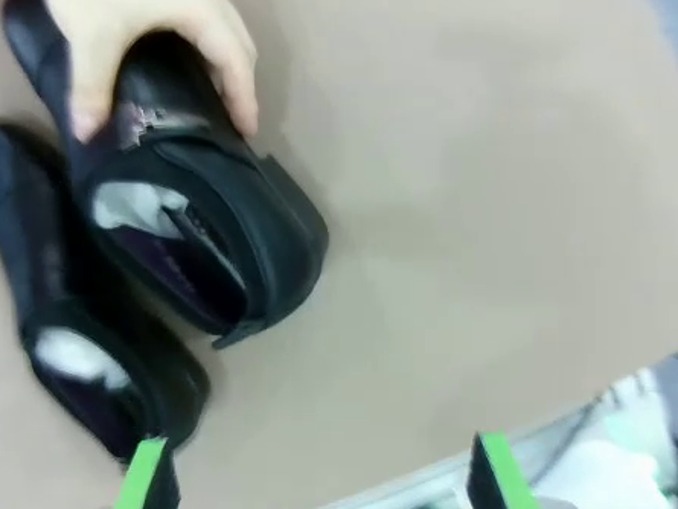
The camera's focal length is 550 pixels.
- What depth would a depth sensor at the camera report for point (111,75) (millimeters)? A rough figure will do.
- Around 251 millimeters.
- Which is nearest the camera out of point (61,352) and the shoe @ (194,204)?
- The shoe @ (194,204).
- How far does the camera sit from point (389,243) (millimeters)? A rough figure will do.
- Around 363 millimeters.
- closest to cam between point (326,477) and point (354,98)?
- Point (354,98).
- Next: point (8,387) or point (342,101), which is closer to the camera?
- Point (342,101).
